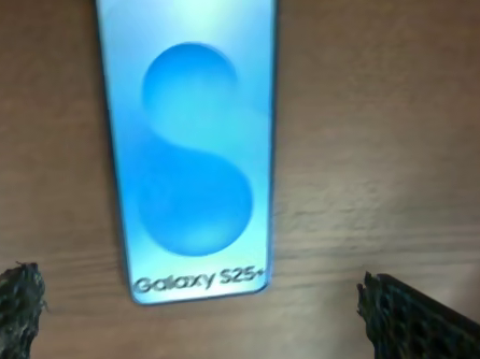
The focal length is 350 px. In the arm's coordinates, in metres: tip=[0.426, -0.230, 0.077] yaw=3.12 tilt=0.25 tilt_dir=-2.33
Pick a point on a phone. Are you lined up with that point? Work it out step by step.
Phone: at (187, 26)
Where the gripper would land: (179, 193)
Offset right in the picture: about 0.003 m
Offset up in the picture: about 0.075 m
Picture right, in the arm's axes = (cos(yaw), sin(yaw)) = (cos(3.12), sin(3.12)) = (-1.000, 0.022)
Picture up, in the arm's axes = (-sin(yaw), cos(yaw)) = (-0.022, -1.000)
Move = offset right * picture right + offset up * picture up = 0.003 * (-1.000, 0.022) + 0.075 * (-0.022, -1.000) = (-0.005, -0.075) m
New position = tip + move = (0.426, -0.230) + (-0.005, -0.075) = (0.421, -0.305) m
Length of the move = sqrt((-0.005)^2 + (-0.075)^2) = 0.075 m
Lined up (within 0.02 m)? 0.075 >= 0.02, so no
